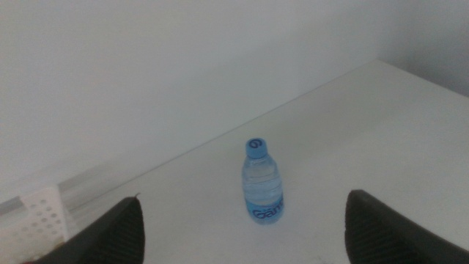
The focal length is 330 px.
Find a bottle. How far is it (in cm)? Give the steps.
Location: (262, 190)
Edges: (243, 184), (280, 178)
Apparent span = sqrt((280 - 243)**2 + (184 - 178)**2) = 37 px
Physical span ~ 5.8 cm
Depth = focal length * physical span / apparent span = 330 * 5.8 / 37 = 51.7 cm
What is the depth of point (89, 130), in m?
0.591
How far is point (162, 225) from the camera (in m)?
0.597
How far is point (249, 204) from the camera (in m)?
0.530
